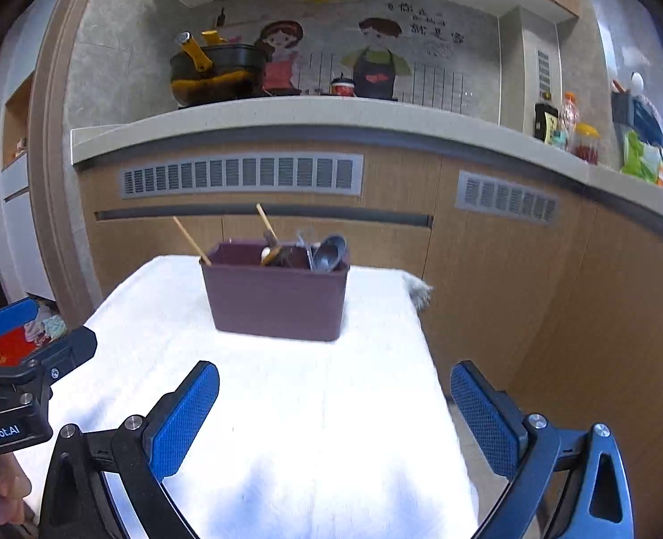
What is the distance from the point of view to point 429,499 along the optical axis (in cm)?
16.3

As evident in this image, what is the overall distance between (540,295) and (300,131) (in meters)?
0.709

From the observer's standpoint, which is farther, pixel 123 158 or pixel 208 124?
pixel 123 158

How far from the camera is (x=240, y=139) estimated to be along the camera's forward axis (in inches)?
19.05

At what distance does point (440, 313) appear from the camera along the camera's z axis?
0.618 metres

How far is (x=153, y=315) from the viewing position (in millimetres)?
374

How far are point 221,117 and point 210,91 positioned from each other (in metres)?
0.279

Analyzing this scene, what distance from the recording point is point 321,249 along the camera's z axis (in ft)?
1.218

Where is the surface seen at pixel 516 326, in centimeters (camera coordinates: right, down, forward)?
(51.0, 15.3, 62.4)

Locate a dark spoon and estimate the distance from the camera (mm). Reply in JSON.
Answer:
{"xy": [329, 254], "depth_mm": 374}

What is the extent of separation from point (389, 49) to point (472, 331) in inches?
41.10

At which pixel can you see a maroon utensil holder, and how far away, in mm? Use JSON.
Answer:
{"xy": [276, 301], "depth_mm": 332}

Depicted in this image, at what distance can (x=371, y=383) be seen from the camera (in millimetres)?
295

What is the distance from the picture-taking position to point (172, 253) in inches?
23.58

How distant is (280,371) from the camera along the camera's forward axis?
30.5cm

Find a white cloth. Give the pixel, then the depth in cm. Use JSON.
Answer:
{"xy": [291, 403], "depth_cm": 26.3}

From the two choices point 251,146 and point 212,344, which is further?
point 251,146

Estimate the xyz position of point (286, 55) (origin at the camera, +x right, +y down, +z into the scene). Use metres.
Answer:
(-0.180, -0.852, 0.838)

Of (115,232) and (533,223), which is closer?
(533,223)

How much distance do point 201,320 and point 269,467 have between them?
9.94 inches
